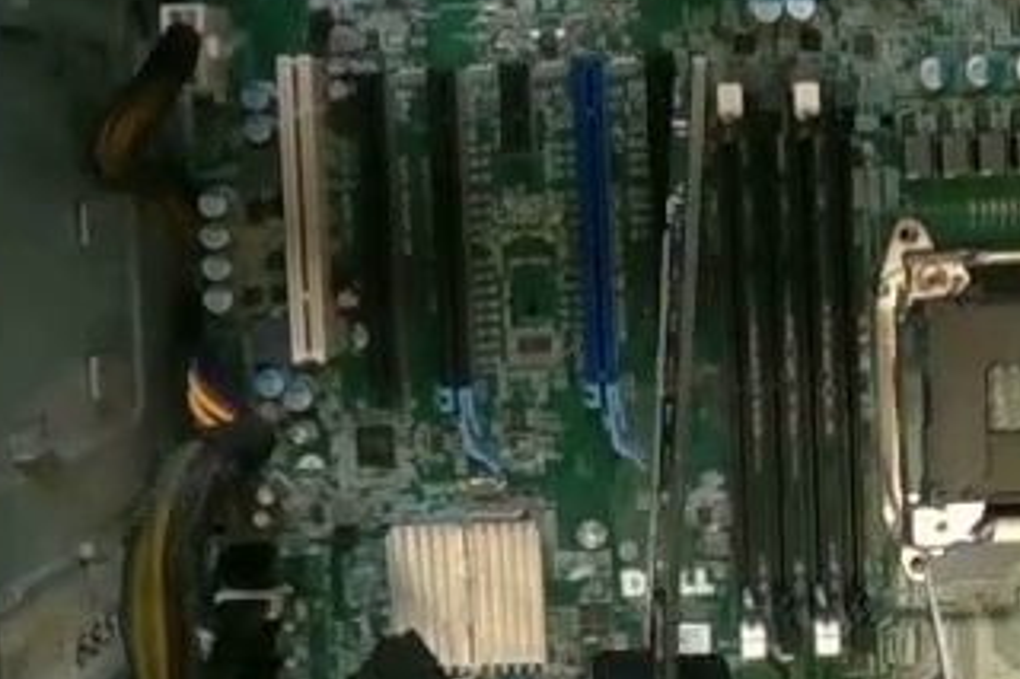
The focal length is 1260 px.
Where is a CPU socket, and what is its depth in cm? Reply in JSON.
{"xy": [1015, 349], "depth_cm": 35.5}
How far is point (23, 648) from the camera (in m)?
0.274
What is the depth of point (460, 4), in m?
0.362
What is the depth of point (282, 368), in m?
0.362
